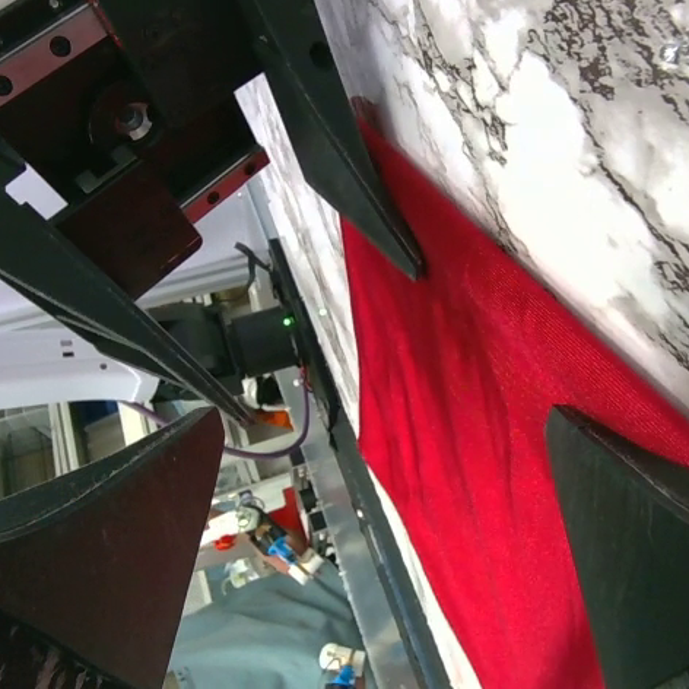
What's the left-right separation from the fingertips to the red cloth at x=469, y=349? In inches, please. Tell me briefly.
Answer:
Something like 1 inch right.
